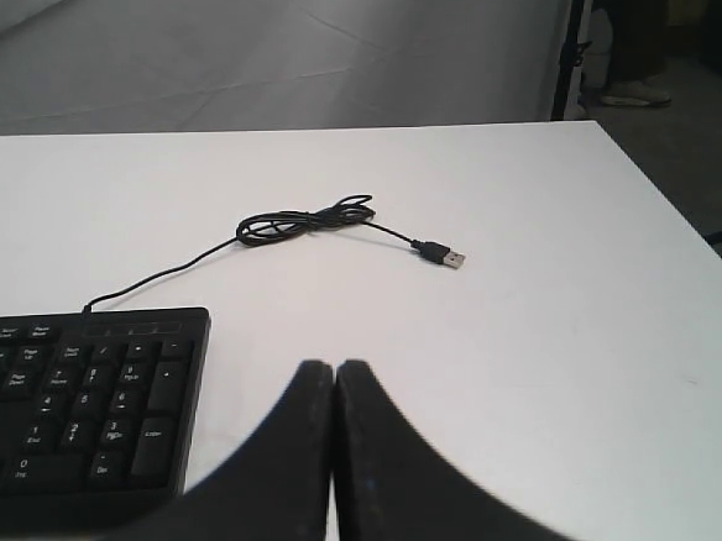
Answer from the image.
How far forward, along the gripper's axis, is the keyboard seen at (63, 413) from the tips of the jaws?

approximately 16.9 cm

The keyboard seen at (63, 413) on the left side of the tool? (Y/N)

Y

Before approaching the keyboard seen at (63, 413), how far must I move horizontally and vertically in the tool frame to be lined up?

left by 13.4 cm, down by 10.8 cm

